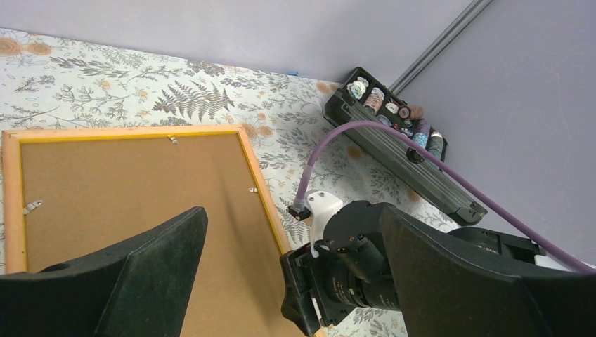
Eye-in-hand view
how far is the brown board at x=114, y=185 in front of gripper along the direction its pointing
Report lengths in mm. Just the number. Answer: 175
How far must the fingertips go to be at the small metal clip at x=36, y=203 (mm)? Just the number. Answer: 392
